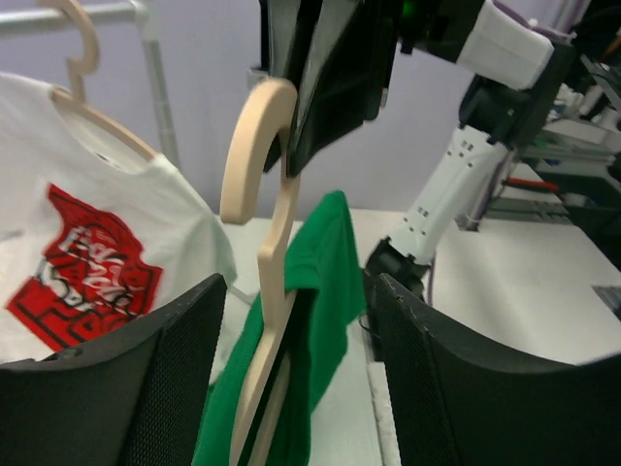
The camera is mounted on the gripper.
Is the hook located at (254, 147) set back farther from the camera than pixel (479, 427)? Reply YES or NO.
YES

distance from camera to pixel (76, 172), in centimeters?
From the lens, pixel (76, 172) is about 51.3 cm away.

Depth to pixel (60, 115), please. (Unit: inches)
The distance between the lens and pixel (60, 115) is 18.0 in.

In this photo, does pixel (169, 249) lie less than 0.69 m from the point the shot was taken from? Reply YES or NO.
YES

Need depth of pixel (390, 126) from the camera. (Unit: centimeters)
Pixel (390, 126) is at a depth of 76.3 cm.

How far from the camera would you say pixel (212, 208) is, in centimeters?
From the lens, pixel (212, 208) is about 86.5 cm away.

